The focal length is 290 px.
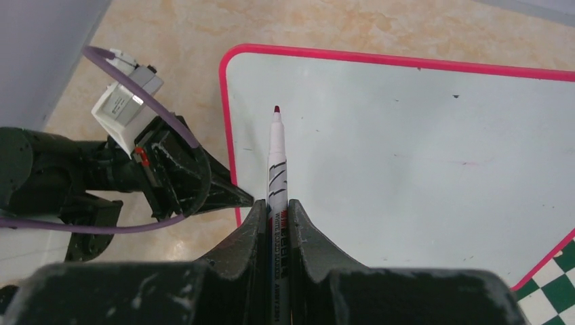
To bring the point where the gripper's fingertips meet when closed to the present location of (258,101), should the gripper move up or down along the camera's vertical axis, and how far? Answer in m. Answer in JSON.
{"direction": "up", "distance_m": 0.075}

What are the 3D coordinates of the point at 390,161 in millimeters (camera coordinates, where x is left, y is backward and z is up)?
(-95, -273, 3)

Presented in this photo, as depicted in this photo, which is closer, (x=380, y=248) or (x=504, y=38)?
(x=380, y=248)

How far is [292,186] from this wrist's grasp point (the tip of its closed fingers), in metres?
0.159

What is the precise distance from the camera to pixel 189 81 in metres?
0.479

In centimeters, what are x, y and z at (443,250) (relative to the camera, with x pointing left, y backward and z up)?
(-17.6, -33.0, -9.7)

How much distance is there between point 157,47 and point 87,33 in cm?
14.2

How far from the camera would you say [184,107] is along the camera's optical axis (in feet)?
1.546

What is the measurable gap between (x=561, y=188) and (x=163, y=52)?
55.1 centimetres

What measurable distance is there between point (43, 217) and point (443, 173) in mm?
367

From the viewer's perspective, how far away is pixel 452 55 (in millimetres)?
442

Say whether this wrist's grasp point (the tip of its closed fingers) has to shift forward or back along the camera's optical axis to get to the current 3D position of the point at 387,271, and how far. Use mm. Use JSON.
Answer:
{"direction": "back", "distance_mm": 115}

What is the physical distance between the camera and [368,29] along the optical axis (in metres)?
0.463

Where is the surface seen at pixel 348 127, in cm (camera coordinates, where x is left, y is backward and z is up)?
(-5.4, -26.1, 3.3)

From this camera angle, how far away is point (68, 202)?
28.0 cm

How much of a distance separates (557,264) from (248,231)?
476mm

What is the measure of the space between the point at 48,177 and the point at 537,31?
2.126 ft

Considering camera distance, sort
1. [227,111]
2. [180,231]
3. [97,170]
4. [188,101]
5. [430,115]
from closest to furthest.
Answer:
[430,115], [227,111], [97,170], [180,231], [188,101]

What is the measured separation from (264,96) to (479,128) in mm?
181

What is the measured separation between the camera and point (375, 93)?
24.0 centimetres

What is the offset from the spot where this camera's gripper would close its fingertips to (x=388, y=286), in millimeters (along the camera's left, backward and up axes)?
(-15, 116, 7)

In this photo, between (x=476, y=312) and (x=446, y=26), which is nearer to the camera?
(x=476, y=312)

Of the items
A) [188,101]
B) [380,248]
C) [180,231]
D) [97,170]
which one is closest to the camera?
[97,170]

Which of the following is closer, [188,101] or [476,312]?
[476,312]

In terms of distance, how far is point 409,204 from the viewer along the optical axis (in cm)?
29.8

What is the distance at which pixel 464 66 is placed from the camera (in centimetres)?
21.5

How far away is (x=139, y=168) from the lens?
0.273m
